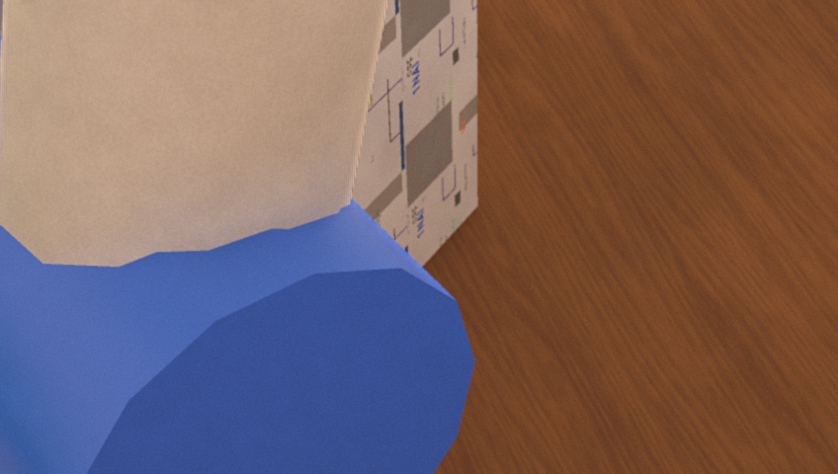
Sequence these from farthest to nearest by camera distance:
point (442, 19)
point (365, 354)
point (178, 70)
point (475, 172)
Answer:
point (475, 172), point (442, 19), point (365, 354), point (178, 70)

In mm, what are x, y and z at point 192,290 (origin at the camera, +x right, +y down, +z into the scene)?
(-46, 11, 377)

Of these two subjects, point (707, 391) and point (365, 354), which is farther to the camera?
point (707, 391)

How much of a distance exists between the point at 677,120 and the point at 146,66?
43.3cm

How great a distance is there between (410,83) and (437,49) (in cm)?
1.7

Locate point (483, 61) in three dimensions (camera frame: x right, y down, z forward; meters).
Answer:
(0.027, -0.074, 0.795)

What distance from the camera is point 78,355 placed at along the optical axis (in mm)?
381

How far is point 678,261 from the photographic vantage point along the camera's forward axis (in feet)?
2.305

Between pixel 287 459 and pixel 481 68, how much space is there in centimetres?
40.3

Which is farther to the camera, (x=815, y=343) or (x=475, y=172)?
(x=475, y=172)

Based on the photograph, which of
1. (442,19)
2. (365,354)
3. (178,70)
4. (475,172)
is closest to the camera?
(178,70)

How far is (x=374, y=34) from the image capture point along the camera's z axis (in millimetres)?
387

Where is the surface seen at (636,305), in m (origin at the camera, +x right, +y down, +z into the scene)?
(0.080, 0.025, 0.686)

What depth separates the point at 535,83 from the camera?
0.783 metres

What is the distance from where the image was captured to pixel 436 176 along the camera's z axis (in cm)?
68.4

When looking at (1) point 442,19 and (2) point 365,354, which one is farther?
(1) point 442,19

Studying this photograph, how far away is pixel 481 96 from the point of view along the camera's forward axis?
77.7 centimetres

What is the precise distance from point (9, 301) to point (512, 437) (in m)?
0.275

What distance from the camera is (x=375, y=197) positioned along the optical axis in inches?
25.46

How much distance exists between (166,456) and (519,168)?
37.7 cm

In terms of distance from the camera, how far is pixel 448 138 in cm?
68.1

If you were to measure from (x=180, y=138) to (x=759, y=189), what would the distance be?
1.325ft

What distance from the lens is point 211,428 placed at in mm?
389
